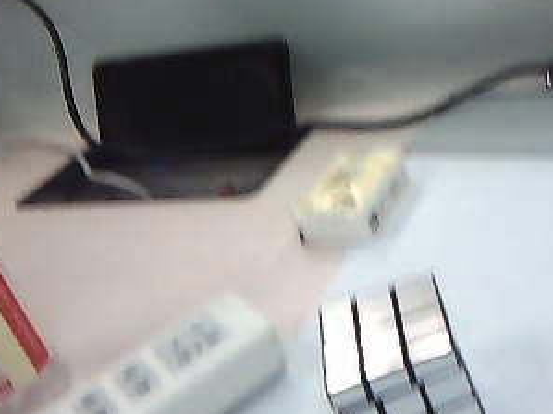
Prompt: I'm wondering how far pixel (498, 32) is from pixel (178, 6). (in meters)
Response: ~0.302 m.

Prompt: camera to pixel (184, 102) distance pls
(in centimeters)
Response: ~79.9 cm.

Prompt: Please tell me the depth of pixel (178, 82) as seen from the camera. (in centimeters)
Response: ~79.9 cm.

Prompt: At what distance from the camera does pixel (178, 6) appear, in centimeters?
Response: ~78.2 cm.

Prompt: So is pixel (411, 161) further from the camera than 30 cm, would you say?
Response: Yep.

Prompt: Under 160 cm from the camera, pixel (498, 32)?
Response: Yep.

